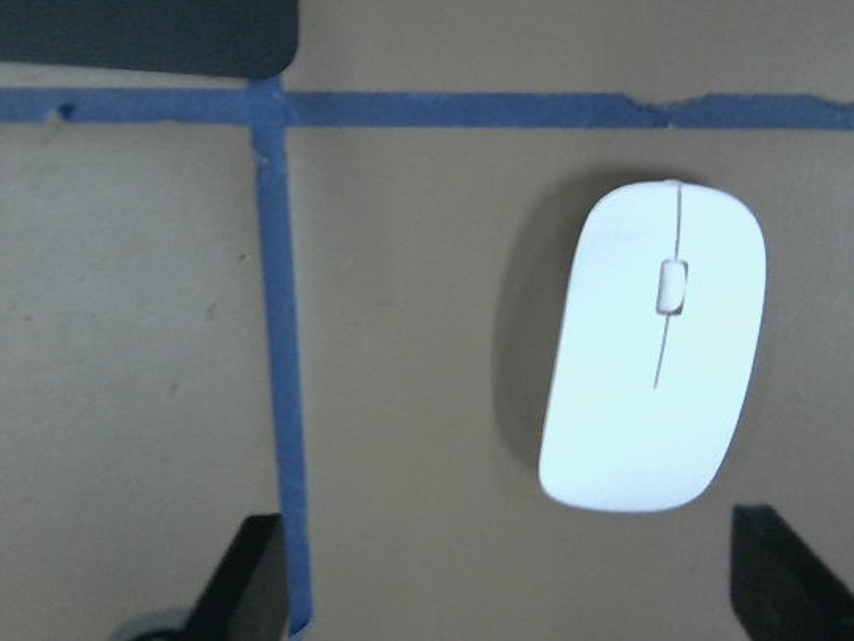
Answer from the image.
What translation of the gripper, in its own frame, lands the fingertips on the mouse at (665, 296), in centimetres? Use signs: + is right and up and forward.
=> (4.7, 4.3, 4.7)
